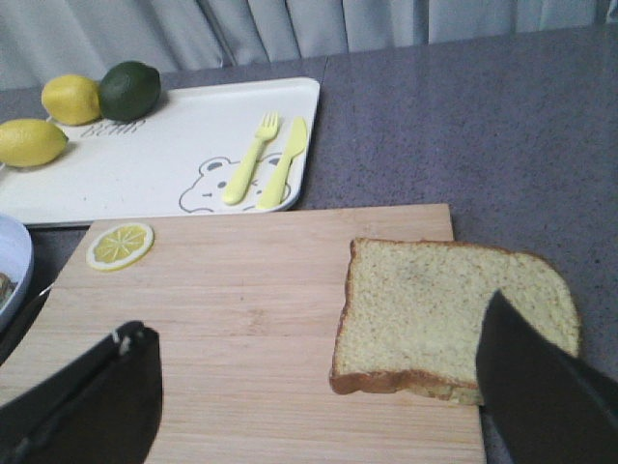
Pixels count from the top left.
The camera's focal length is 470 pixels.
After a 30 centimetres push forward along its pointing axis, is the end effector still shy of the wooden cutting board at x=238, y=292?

Nope.

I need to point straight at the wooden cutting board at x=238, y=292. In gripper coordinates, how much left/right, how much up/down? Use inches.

left by 2.2; down by 4.2

